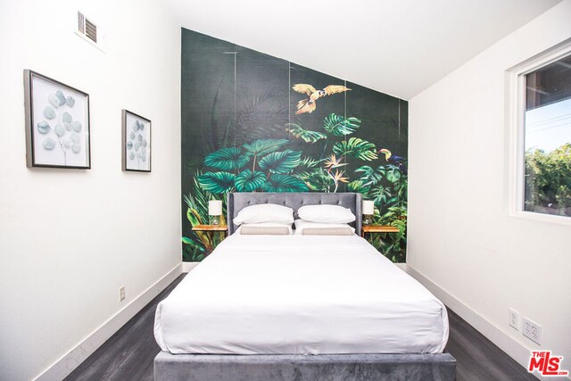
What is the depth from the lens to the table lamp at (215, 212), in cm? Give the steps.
Opposite edges: (215, 199), (215, 225)
Physical span across the view ≈ 31.3 cm
Apparent span = 225 - 199 = 26 px
Focal length ≈ 280 px
Depth = focal length × physical span / apparent span = 280 × 31.3 / 26 = 337.1 cm
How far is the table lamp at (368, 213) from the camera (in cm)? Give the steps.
Opposite edges: (368, 199), (368, 224)
Physical span across the view ≈ 30.4 cm
Apparent span = 224 - 199 = 25 px
Depth = focal length × physical span / apparent span = 280 × 30.4 / 25 = 340.5 cm
